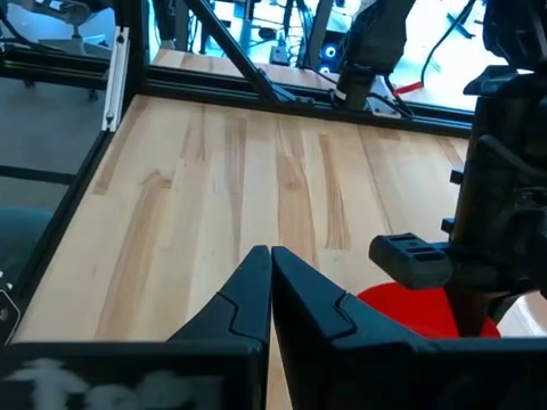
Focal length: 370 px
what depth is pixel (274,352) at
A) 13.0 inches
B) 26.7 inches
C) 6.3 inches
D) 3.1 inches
A)

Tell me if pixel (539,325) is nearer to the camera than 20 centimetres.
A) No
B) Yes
A)

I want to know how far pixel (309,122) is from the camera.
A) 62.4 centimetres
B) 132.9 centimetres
A)

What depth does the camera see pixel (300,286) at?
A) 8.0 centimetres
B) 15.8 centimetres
A)

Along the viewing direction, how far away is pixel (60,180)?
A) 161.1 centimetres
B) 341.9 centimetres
A)

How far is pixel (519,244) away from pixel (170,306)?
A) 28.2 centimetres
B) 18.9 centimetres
A)

